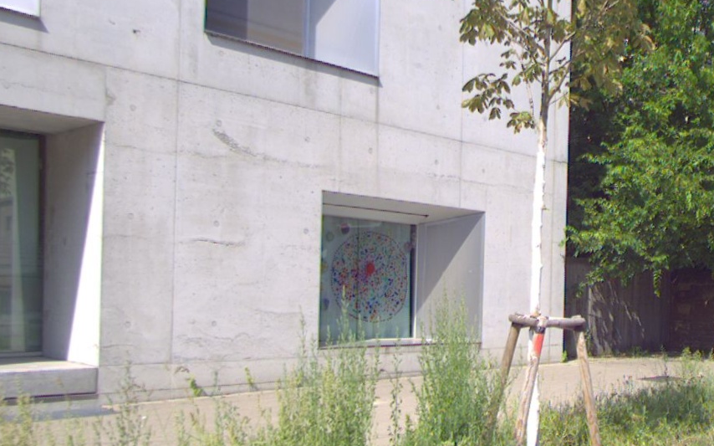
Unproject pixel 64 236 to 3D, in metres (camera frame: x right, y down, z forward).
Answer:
(-3.43, 0.18, 10.57)

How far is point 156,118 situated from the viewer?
10269 mm

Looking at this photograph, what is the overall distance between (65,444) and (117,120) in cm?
384

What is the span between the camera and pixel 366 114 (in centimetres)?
1220

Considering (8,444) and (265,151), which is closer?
(8,444)

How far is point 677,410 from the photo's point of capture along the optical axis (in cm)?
748

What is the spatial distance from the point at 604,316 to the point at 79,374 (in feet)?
35.6

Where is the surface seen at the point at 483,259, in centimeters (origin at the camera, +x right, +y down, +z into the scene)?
(212, 59, 1364)

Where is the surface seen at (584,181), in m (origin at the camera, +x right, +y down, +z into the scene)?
(5.05, -0.91, 18.00)

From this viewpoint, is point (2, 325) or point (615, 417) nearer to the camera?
point (615, 417)

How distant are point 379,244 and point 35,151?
488 cm

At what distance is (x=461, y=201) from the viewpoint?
13340mm

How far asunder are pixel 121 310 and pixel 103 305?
7.8 inches

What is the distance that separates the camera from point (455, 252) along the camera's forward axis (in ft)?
44.6

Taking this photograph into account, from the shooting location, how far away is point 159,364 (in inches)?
399

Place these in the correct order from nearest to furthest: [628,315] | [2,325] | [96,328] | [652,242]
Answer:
[96,328] < [2,325] < [652,242] < [628,315]

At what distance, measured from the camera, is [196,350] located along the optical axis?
1043cm

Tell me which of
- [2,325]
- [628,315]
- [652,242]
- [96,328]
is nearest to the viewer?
[96,328]

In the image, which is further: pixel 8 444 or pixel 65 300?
pixel 65 300

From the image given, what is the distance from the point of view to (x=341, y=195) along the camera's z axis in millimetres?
11924

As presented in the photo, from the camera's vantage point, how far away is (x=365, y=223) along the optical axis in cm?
1292

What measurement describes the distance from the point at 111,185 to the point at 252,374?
2848 millimetres

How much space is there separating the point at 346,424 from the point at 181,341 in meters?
2.72
